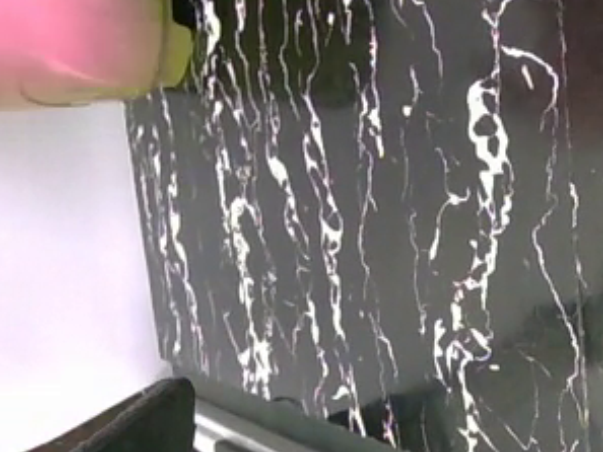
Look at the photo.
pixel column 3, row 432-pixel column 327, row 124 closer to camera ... Pixel column 327, row 124
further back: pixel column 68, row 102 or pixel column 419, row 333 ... Pixel column 68, row 102
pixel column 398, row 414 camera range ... 46.4 cm
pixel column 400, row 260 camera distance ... 44.3 cm
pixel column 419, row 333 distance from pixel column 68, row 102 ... 36.2 cm
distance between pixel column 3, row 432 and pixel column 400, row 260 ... 56.1 cm
